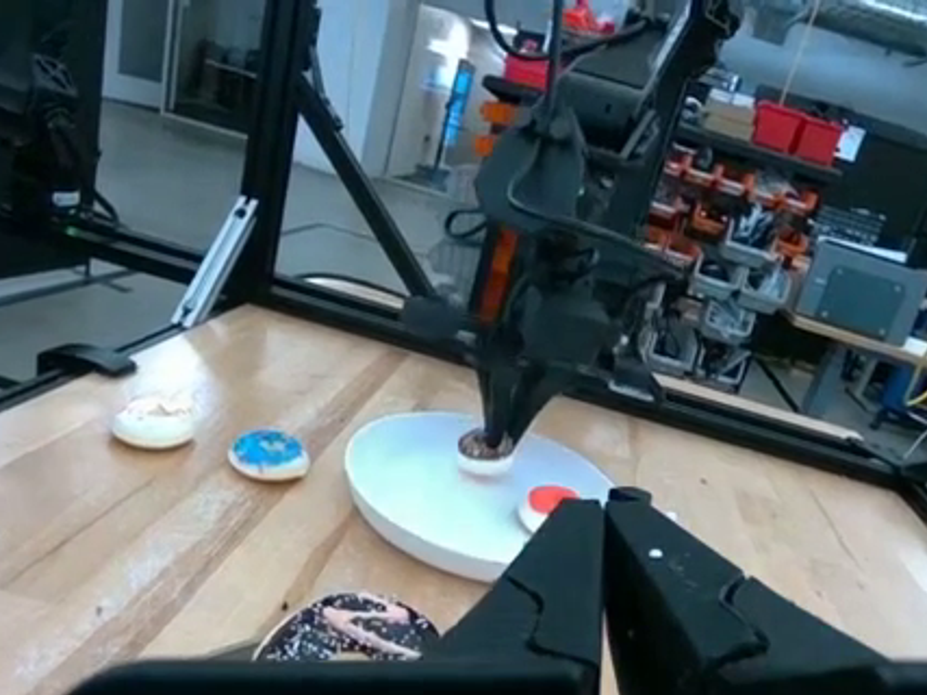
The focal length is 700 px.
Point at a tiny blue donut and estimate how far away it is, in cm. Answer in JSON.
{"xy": [270, 457], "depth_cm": 44.5}
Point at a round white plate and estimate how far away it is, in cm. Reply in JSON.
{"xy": [437, 511], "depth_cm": 44.0}
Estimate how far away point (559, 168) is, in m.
0.40
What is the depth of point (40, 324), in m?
2.36
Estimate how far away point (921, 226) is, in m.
3.59
